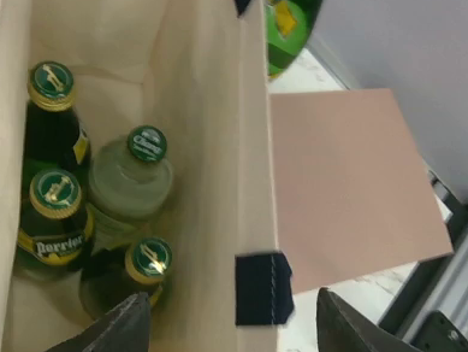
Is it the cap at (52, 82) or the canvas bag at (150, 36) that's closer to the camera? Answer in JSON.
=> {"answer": "cap"}
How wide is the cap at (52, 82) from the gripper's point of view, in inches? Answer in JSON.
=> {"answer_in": 1.0}
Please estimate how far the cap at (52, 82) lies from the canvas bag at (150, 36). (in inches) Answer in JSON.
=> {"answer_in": 6.4}
